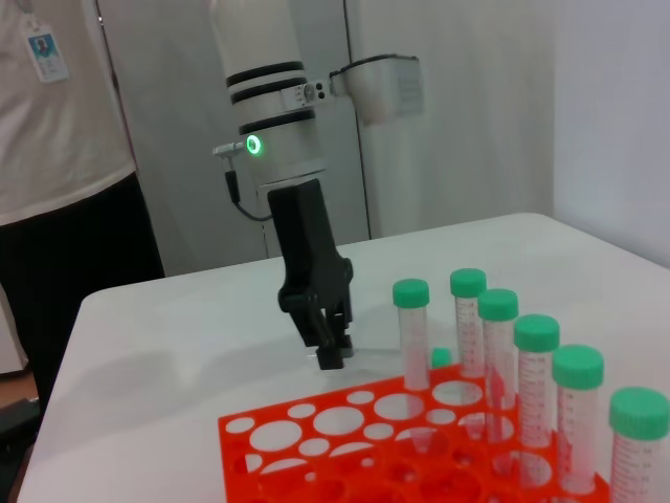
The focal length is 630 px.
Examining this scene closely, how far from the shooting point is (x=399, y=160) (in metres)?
1.874

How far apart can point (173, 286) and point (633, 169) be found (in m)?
0.531

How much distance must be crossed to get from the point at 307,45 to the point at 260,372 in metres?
1.727

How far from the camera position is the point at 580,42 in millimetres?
745

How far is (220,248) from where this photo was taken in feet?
7.303

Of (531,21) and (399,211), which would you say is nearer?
(531,21)

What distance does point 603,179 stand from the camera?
2.460 ft

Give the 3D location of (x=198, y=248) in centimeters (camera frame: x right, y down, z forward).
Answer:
(-50.1, -1.5, 221.1)

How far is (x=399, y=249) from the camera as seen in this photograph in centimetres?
79.2

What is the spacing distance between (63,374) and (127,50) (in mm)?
1650

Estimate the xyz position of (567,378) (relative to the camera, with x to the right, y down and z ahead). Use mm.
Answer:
(99, 55, 281)

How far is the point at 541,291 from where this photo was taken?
64.1 centimetres

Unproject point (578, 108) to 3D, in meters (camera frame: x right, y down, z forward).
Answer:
(0.285, -0.175, 0.771)

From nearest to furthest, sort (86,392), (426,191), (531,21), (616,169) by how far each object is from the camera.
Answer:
1. (86,392)
2. (616,169)
3. (531,21)
4. (426,191)

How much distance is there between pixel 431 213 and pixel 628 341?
1199 millimetres

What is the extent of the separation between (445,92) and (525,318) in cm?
125.2

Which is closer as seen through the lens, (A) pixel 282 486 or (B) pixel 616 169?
(A) pixel 282 486

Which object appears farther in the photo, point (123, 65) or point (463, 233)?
point (123, 65)

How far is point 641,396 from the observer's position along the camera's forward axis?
10.03 inches

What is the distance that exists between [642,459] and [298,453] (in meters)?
0.178

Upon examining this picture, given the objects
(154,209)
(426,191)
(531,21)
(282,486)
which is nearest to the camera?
(282,486)

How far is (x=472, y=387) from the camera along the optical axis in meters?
0.390

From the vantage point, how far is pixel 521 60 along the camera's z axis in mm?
1185
